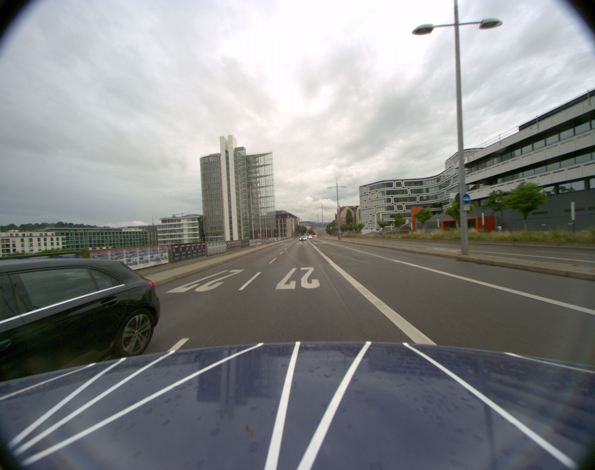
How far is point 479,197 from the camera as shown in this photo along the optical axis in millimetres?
46253

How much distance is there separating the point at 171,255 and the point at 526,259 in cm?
1963

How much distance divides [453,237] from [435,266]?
74.9 ft

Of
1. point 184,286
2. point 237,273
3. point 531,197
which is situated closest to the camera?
point 184,286

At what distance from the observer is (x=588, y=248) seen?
14.6 m

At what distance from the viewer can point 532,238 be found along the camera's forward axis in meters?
18.5

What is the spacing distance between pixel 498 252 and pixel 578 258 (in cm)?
489

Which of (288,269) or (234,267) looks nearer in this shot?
(288,269)

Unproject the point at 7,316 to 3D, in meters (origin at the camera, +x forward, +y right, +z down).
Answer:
(1.68, -2.34, 0.63)

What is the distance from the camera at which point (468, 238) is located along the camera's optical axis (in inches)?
1007

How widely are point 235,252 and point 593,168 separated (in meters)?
47.7

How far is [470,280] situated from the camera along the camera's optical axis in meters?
7.66

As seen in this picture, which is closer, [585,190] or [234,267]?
[234,267]

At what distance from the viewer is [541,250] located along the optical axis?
1694 centimetres

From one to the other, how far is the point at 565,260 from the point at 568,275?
24.5 ft

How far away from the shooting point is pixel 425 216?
38597mm

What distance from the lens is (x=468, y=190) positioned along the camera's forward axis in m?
56.4

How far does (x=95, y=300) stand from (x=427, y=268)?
11.8 m

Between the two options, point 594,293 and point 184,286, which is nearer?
point 594,293

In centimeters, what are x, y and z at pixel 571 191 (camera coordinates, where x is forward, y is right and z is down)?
(3680, 4797, -799)

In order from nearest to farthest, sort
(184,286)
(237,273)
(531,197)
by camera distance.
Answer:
(184,286) → (237,273) → (531,197)

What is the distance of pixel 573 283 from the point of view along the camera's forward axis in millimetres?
6251

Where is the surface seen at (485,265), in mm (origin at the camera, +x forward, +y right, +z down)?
(9535, 8537, 1269)
